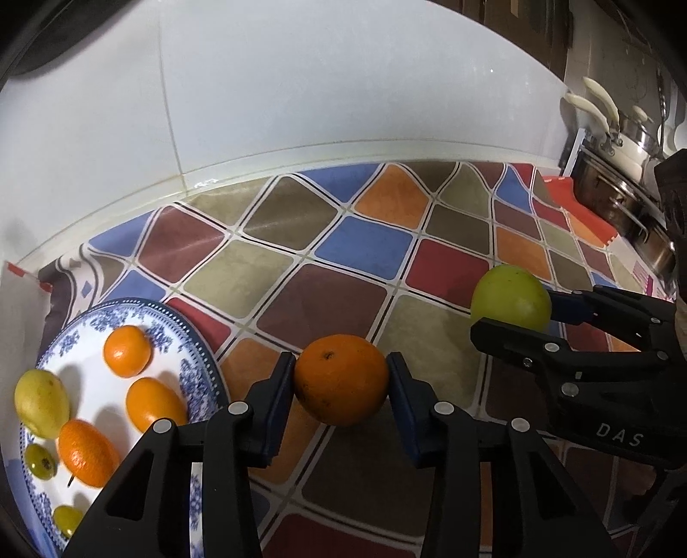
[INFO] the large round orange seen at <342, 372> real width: 1.5 inches
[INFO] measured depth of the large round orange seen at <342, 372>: 3.9 inches
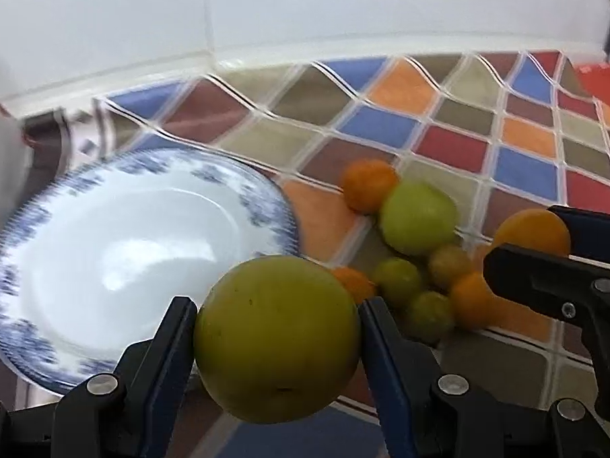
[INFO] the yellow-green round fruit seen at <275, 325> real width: 1.7 inches
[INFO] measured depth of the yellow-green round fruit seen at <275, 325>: 3.9 inches
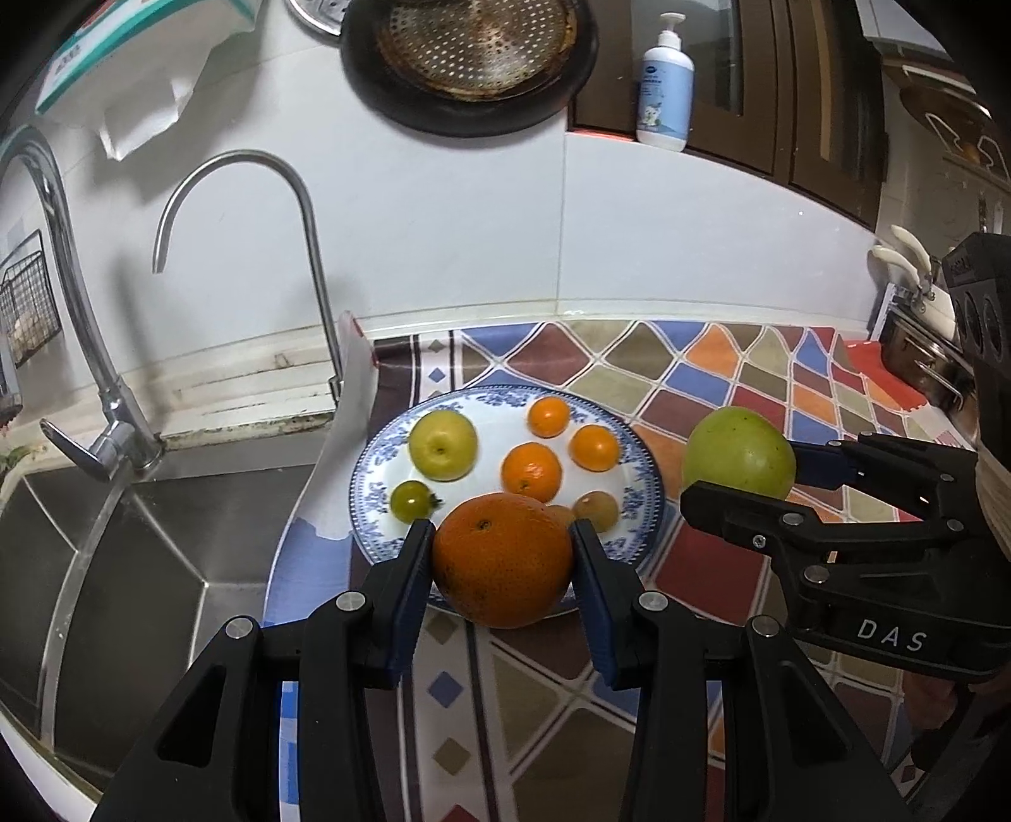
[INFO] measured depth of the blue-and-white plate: 13.1 inches
